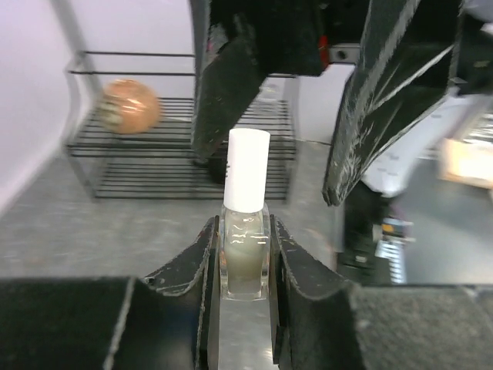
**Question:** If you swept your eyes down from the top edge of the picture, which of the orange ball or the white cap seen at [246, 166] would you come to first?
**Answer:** the orange ball

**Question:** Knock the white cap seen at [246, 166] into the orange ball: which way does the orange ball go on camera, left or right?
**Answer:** left

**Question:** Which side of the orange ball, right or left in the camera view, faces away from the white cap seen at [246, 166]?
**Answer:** left

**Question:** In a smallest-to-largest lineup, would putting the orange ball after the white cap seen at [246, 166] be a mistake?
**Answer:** no

